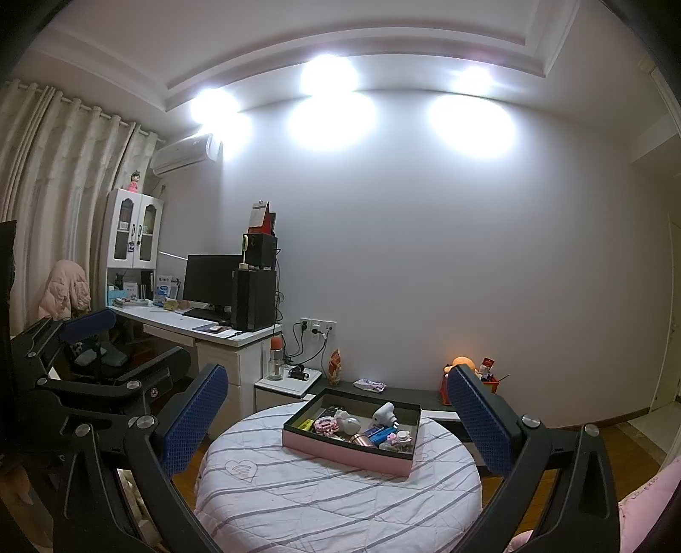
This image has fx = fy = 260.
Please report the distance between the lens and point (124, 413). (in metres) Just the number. 0.08
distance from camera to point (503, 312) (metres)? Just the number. 1.41
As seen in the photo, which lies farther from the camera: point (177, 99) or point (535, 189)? point (177, 99)
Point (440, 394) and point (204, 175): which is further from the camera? point (204, 175)
